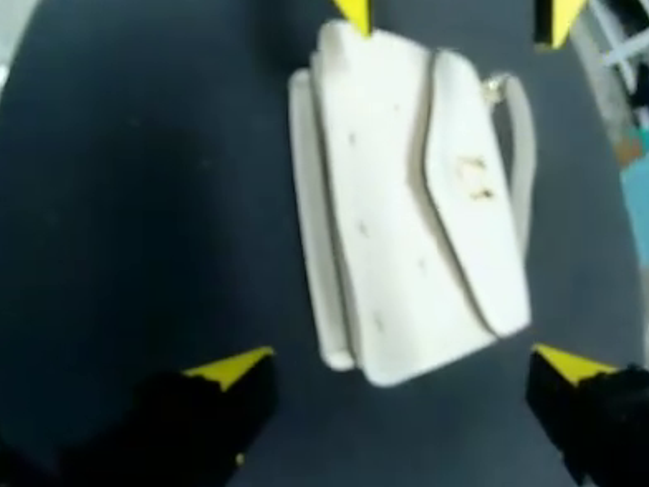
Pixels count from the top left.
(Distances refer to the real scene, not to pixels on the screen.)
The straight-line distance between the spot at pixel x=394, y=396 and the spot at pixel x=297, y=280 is 102 mm.
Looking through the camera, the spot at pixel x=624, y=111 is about 1809 mm away.
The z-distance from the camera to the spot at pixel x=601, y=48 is 1905 mm.
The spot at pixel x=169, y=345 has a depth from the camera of 186 mm.
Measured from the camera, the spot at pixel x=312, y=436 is 201 mm away.
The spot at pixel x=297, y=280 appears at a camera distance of 214 mm.
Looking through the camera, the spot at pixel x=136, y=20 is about 200 mm away.
